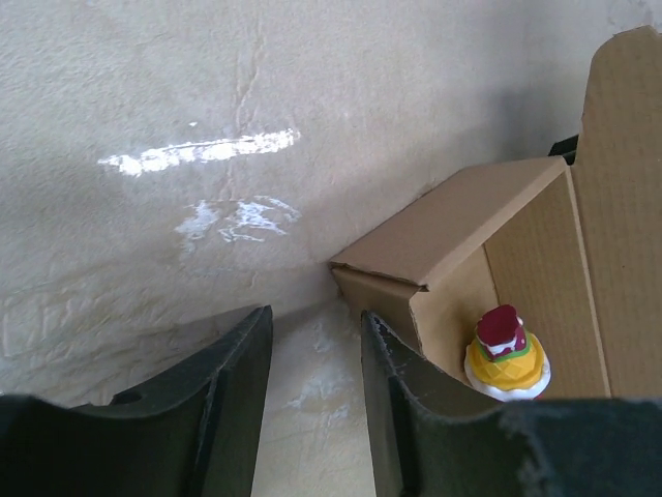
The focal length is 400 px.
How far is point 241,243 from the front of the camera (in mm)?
145

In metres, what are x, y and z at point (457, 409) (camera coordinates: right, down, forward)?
(0.020, 0.026, 0.066)

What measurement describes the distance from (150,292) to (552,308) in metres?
0.184

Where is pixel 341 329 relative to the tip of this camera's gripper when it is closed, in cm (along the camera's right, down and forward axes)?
(1.0, 0.9, 2.5)

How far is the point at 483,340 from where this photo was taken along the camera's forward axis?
0.181 metres

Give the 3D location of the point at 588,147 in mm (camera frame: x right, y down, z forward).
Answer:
(96, -40, 154)

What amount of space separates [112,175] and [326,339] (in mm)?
99

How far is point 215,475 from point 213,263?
76 mm

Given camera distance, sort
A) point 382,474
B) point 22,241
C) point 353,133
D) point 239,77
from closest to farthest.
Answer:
point 382,474
point 22,241
point 239,77
point 353,133

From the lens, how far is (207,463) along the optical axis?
0.073 m

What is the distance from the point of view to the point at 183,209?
5.21 inches

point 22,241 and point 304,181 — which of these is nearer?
point 22,241

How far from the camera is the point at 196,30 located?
12.8cm

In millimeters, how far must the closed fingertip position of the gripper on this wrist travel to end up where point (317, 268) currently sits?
23

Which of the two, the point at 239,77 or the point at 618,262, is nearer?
the point at 239,77

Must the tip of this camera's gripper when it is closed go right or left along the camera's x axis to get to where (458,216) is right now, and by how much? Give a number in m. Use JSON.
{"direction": "right", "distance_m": 0.053}

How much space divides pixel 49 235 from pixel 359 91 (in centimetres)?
12.1

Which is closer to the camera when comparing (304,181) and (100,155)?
(100,155)

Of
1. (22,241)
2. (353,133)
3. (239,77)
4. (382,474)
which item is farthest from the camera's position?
(353,133)

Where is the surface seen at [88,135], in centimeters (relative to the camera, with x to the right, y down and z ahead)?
(-7.2, -3.4, 11.6)

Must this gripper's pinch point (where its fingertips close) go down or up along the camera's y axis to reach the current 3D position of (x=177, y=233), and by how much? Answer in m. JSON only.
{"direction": "up", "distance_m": 0.030}

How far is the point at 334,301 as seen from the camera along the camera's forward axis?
169mm

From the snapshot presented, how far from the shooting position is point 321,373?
0.556ft

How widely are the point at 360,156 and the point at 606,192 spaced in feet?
0.323

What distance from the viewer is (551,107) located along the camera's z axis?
0.794 feet

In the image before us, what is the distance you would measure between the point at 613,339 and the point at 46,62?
242mm

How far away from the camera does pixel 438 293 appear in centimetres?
20.1
